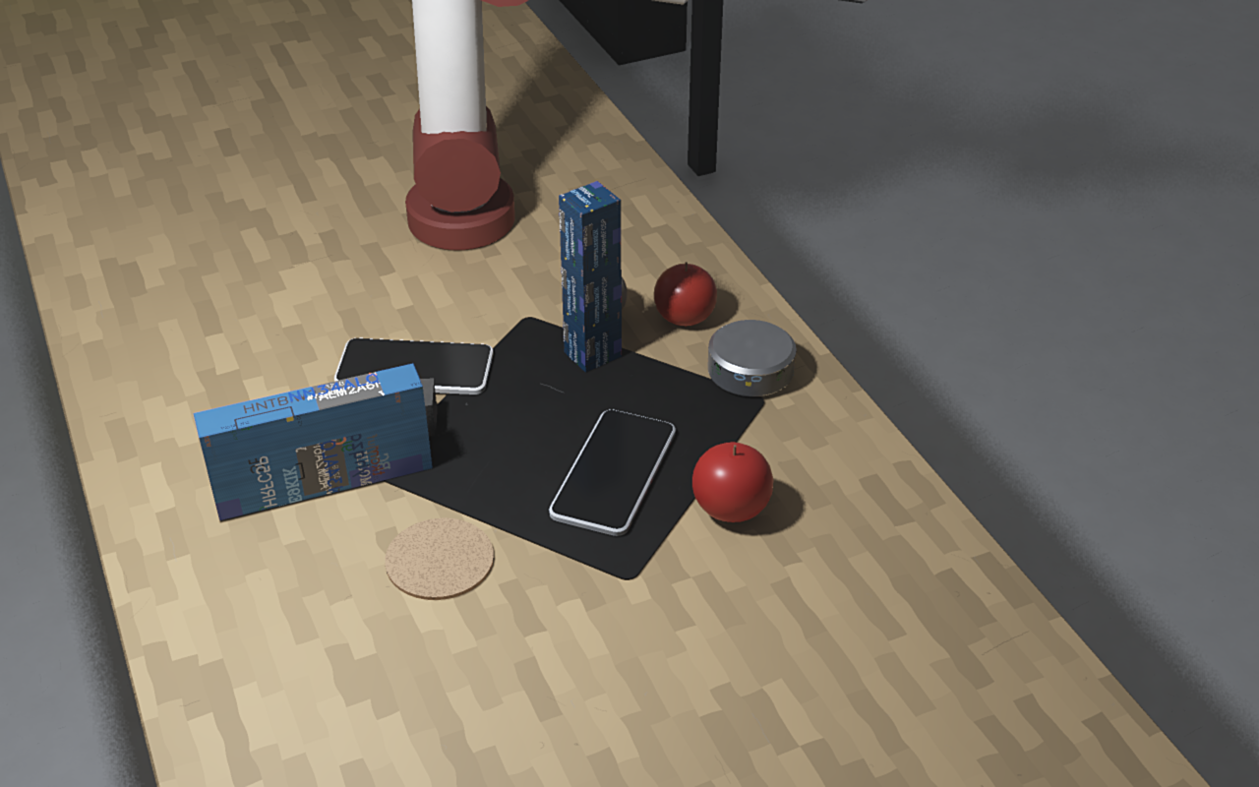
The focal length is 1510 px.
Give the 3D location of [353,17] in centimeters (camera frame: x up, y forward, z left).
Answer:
(51.5, 207.4, 37.8)

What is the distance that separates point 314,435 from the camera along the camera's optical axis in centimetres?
131.3

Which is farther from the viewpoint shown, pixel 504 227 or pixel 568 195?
pixel 504 227

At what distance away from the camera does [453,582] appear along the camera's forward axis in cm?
127.7

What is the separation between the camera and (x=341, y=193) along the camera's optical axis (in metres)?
1.740

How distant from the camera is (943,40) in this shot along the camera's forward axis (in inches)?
132.84

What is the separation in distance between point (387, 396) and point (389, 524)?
115mm

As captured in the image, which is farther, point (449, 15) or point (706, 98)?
point (706, 98)

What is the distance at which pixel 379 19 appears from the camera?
2.069m

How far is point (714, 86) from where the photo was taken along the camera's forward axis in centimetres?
282.8

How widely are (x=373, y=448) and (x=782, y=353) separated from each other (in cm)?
40.1

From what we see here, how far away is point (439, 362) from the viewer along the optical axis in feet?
4.888

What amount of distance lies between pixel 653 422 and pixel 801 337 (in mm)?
207

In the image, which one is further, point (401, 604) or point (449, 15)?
point (449, 15)

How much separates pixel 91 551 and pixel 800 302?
122.8cm

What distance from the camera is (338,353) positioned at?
4.978ft

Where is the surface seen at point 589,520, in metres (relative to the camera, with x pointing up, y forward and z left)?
(-0.111, 1.324, 0.035)
